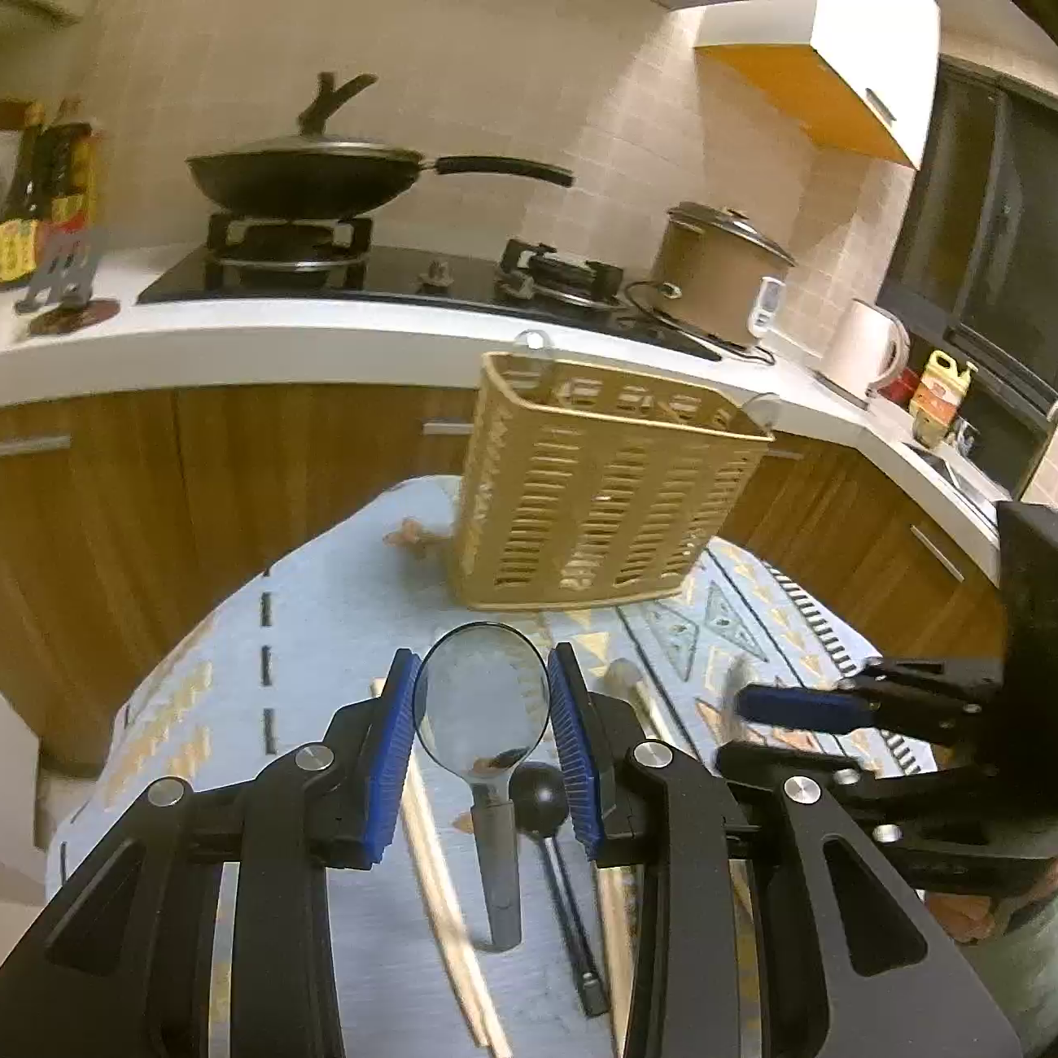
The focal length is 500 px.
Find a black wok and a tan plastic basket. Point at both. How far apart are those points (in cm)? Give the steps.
Black wok: pixel (312, 174), depth ≈ 41.2 cm
Tan plastic basket: pixel (601, 479), depth ≈ 26.6 cm
Gap in the image plane ≈ 43.9 cm
Depth gap = 41.2 − 26.6 = 14.6 cm
Straight-line distance = √(gap in the image plane² + depth gap²) = √(43.9² + 14.6²) = 46.3 cm
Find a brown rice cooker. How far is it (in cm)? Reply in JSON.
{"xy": [719, 273], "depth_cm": 73.6}
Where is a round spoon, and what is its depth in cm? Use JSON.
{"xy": [479, 684], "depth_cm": 11.7}
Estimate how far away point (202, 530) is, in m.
0.45
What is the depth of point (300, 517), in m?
0.48
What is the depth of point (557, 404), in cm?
29.1
